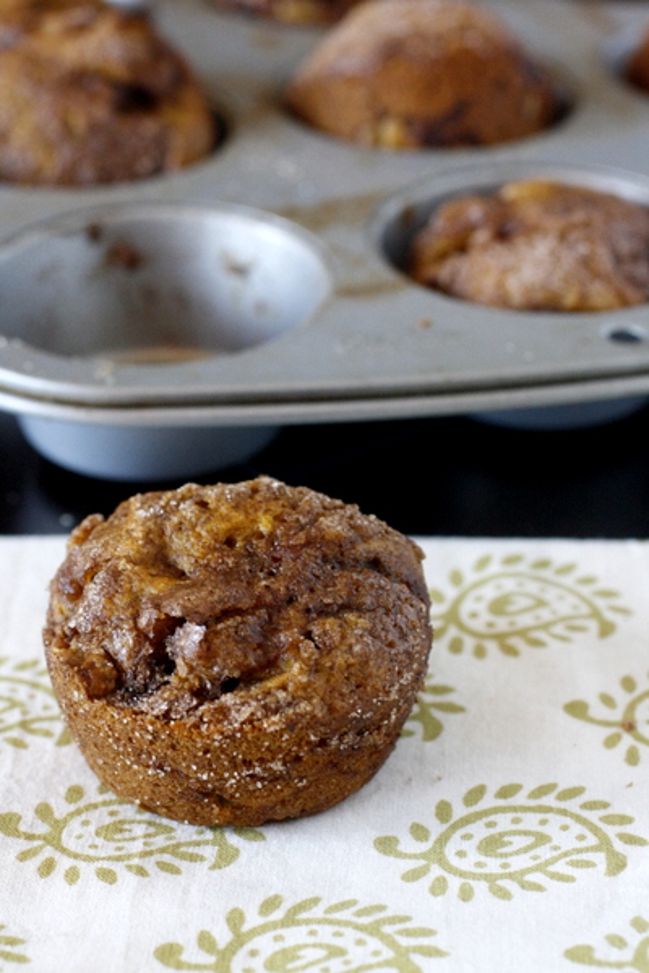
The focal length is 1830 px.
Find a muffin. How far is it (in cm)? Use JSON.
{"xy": [236, 649], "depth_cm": 33.2}
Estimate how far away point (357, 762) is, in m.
0.343
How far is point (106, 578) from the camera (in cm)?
34.2
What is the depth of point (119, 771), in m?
0.343
